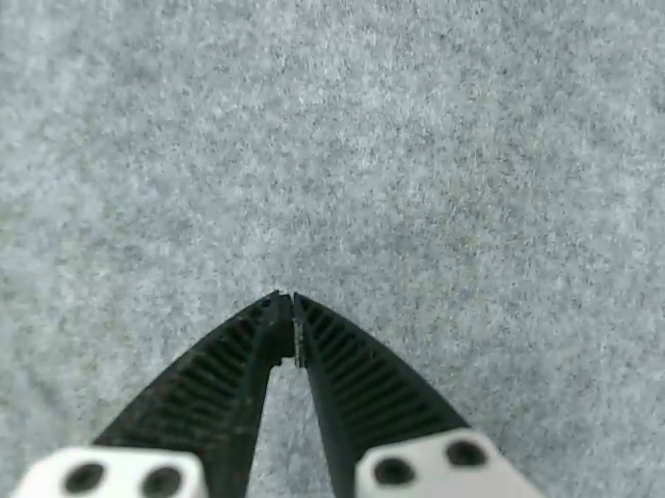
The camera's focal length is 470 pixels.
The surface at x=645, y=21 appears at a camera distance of seven inches.
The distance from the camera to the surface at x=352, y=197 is six inches.
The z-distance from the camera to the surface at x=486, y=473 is three inches.
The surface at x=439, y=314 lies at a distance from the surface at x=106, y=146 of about five inches.
